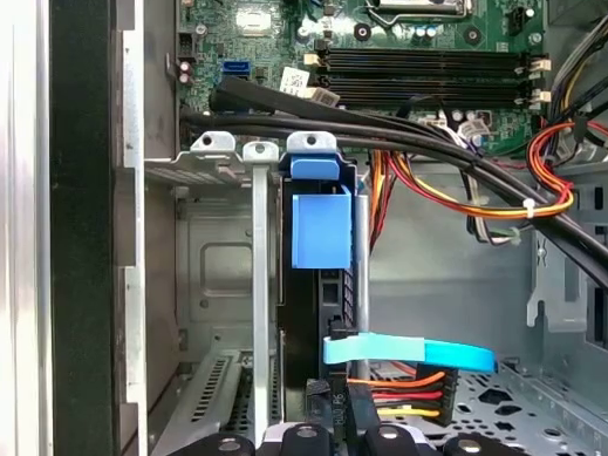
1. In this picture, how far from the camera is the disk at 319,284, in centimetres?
16.7 cm
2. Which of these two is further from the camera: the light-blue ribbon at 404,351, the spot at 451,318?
The spot at 451,318
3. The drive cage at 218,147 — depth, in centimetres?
15.9 cm
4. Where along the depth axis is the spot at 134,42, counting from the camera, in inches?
5.9 in
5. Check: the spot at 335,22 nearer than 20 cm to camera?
No
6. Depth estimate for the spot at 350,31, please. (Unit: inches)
11.9 in
